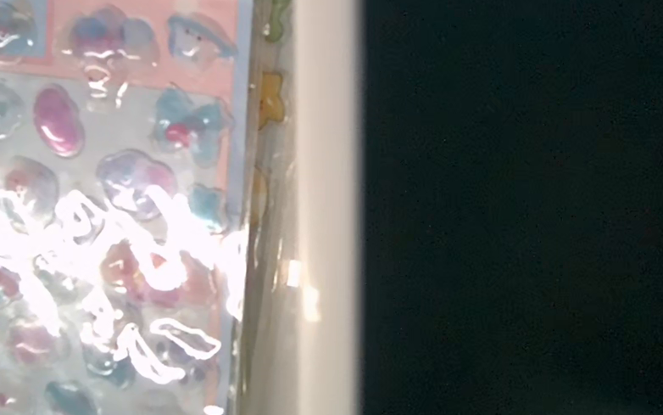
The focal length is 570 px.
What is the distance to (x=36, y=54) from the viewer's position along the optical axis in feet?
0.36

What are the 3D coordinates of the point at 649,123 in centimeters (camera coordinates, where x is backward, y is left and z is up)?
(-17.0, -9.1, 2.3)

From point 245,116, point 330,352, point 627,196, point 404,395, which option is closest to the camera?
point 330,352

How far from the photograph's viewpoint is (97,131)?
0.11 meters

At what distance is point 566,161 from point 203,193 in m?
0.12

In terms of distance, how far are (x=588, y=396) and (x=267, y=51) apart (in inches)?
5.25

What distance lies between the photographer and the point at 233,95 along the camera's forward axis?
0.11 m

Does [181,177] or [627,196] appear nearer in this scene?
[181,177]

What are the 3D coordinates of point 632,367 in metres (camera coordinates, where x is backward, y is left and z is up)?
(-0.167, -0.083, -0.041)

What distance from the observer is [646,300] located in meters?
0.17

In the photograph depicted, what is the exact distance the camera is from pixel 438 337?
19.6 centimetres

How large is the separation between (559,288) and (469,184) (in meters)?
0.04

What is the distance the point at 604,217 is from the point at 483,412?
2.63 inches

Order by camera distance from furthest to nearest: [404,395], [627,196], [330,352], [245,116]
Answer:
1. [404,395]
2. [627,196]
3. [245,116]
4. [330,352]

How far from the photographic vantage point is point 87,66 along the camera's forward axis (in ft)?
0.36

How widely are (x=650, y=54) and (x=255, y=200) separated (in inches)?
5.10

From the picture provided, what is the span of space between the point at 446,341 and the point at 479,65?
0.09 meters

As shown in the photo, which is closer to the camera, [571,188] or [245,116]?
[245,116]

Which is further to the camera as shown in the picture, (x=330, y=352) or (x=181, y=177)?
(x=181, y=177)

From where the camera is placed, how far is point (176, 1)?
10.4cm

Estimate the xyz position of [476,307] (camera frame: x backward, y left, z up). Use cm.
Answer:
(-19.1, -4.6, -3.0)

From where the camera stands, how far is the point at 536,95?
18.6 cm

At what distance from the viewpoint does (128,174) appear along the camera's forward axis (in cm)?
11.2
